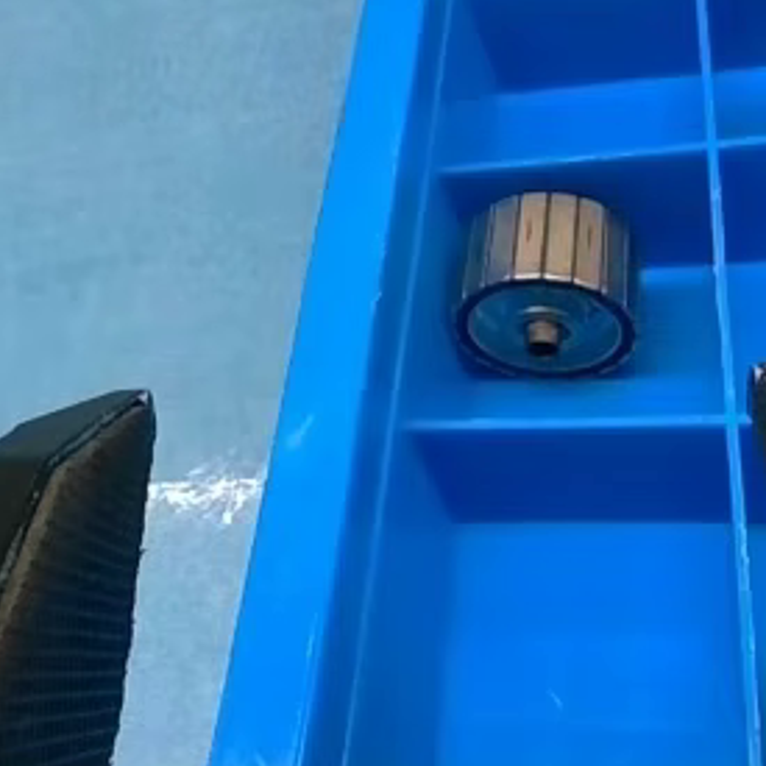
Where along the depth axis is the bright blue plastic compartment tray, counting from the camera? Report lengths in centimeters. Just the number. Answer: 18.1
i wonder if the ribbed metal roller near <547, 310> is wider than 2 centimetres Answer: Yes.
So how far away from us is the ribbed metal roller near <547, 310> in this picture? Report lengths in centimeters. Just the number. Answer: 20.1
